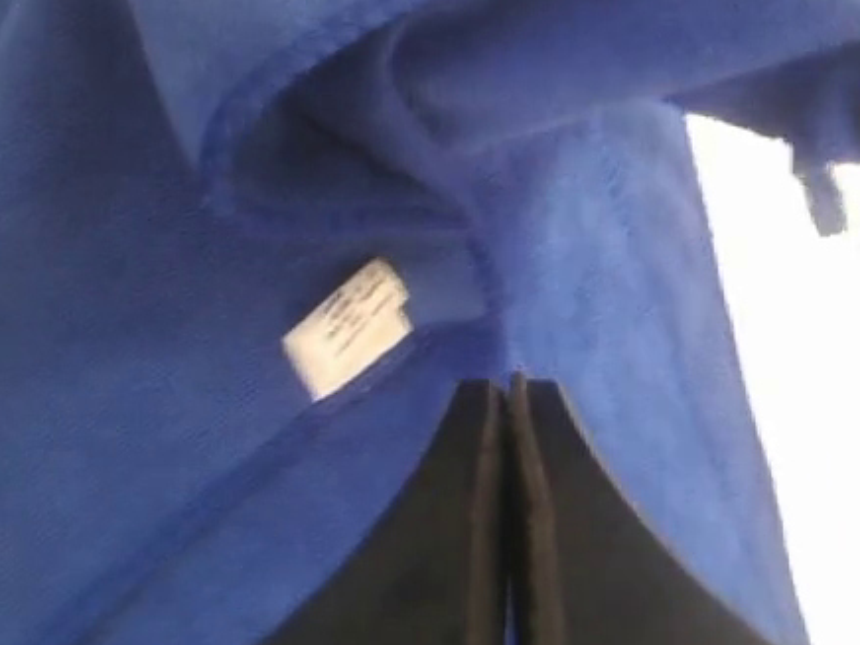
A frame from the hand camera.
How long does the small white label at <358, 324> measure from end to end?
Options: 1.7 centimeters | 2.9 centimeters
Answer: 2.9 centimeters
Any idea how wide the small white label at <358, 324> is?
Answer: 1.8 centimeters.
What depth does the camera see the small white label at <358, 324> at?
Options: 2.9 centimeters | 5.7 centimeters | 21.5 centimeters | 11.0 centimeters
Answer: 21.5 centimeters
